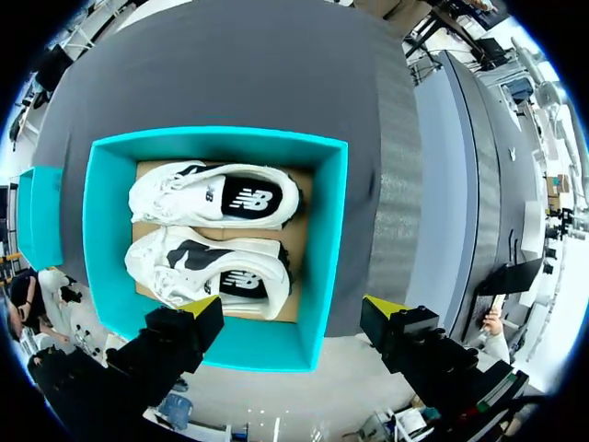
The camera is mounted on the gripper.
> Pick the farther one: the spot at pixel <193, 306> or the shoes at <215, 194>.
The shoes at <215, 194>
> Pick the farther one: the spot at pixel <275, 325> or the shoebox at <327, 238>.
The spot at pixel <275, 325>
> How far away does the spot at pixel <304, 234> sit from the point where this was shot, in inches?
13.2 inches
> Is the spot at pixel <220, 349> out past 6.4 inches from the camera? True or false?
True
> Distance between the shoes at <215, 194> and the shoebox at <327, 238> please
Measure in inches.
5.6 inches
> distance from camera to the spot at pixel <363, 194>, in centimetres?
34.7 centimetres
